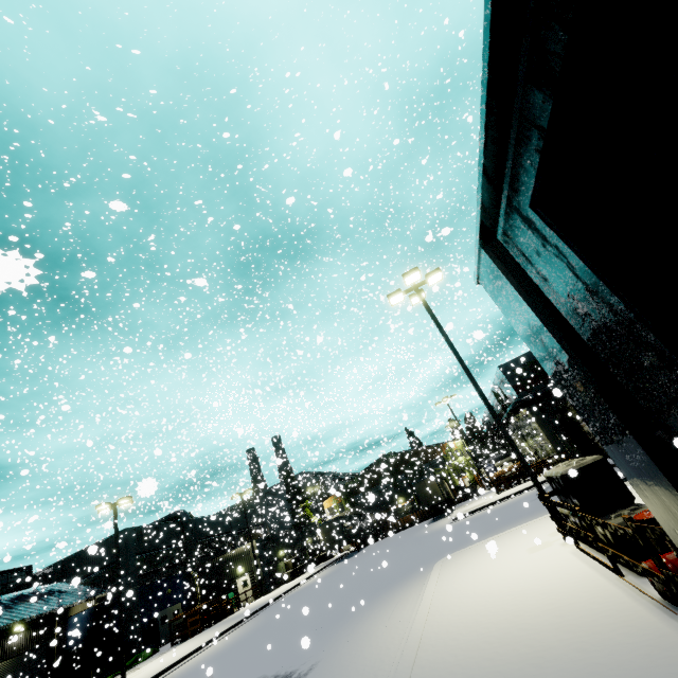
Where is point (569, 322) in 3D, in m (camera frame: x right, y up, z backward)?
(2.54, 0.18, -3.74)

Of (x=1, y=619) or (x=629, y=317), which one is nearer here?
(x=629, y=317)

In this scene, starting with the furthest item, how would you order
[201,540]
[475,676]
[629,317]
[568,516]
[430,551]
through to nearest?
[201,540] → [430,551] → [568,516] → [475,676] → [629,317]

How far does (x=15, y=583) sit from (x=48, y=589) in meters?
4.54

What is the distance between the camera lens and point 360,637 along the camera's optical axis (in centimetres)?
1003

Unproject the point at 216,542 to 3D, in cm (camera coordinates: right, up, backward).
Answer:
(-1514, -2523, -4194)

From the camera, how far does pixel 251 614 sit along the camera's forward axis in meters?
24.4

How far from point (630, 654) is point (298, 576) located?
4122 centimetres

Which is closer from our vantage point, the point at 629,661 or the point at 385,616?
the point at 629,661

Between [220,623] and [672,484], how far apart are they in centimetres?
3365

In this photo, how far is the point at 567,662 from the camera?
4.49 metres

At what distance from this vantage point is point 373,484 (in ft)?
175

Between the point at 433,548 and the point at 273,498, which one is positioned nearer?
the point at 433,548

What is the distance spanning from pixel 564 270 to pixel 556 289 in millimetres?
364

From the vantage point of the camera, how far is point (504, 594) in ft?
25.1

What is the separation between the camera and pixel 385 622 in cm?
1041

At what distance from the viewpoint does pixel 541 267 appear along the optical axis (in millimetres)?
3703

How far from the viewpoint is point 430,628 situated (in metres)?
7.60

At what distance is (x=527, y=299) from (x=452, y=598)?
886cm

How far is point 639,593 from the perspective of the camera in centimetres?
537

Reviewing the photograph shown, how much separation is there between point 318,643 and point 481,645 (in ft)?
25.7

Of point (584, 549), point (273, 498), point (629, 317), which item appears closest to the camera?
point (629, 317)

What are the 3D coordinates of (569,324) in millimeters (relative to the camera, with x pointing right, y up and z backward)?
(2537, 157, -3732)
